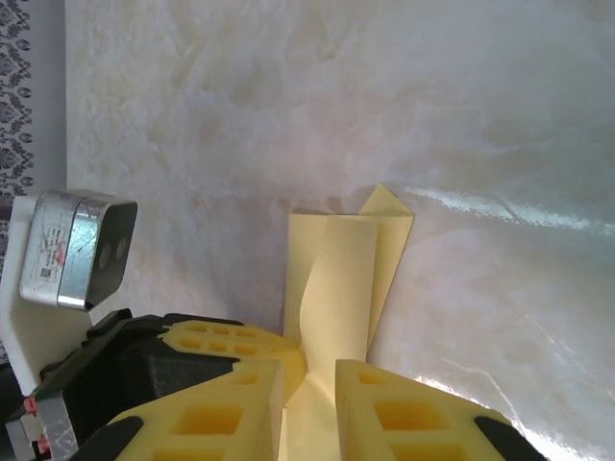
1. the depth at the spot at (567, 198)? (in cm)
11 centimetres
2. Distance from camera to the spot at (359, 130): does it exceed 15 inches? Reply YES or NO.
NO
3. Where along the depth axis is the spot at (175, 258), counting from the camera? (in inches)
12 inches
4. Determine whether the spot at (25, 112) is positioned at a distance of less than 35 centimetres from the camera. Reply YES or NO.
NO
